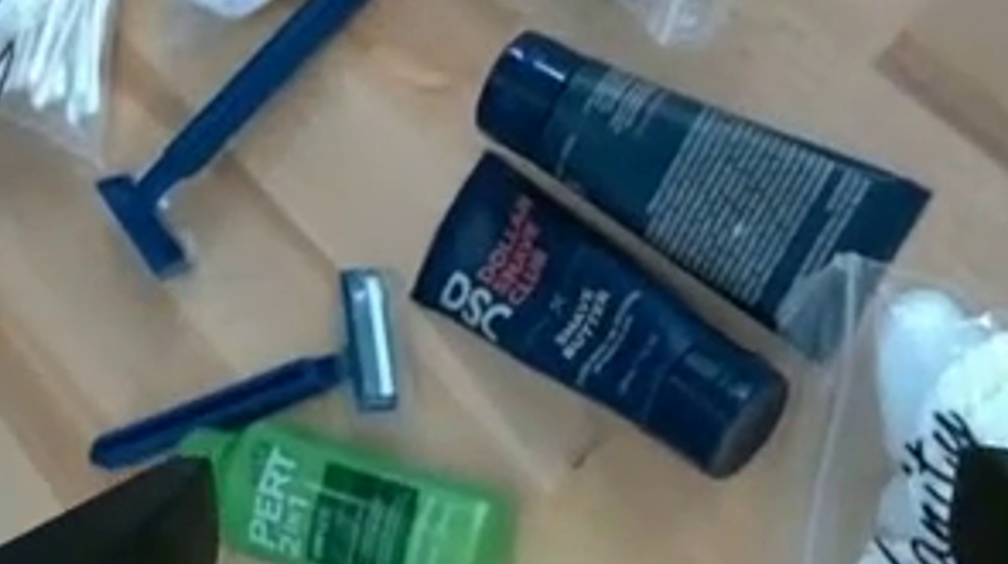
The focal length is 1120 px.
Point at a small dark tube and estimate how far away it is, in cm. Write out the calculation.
Pixel: (527, 278)
Opposite edges: (571, 389), (641, 267)
Apparent size = √((641 - 571)² + (389 - 267)²) = 141 px
Actual size ≈ 3.3 cm
Distance = focal length · actual size / apparent size = 1120 · 3.3 / 141 = 26.2 cm
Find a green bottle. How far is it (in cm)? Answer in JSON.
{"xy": [391, 531], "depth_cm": 27.5}
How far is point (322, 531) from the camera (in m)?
0.282
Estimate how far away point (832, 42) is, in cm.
26.3
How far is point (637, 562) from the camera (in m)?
0.276
